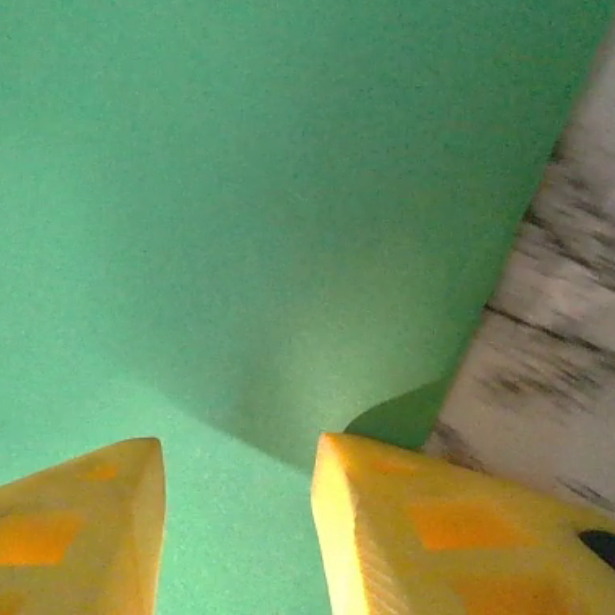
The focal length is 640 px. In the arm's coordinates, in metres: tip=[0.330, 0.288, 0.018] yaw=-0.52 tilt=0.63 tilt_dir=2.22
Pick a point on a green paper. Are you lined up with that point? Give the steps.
Green paper: at (274, 70)
Going straight down, the gripper lands at: (263, 450)
Offset right in the picture ≈ 0.004 m
Offset up in the picture ≈ 0.056 m
Picture right, in the arm's axes = (cos(yaw), sin(yaw)) = (cos(-0.52), sin(-0.52)) = (0.868, -0.497)
Picture up, in the arm's axes = (-sin(yaw), cos(yaw)) = (0.497, 0.868)
Move = offset right * picture right + offset up * picture up = 0.004 * (0.868, -0.497) + 0.056 * (0.497, 0.868) = (0.031, 0.047) m
Goal = tip + move = (0.330, 0.288) + (0.031, 0.047) = (0.361, 0.335) m
Length of the move = sqrt(0.031^2 + 0.047^2) = 0.056 m
Lined up (within 0.02 m)? 0.056 >= 0.02, so no
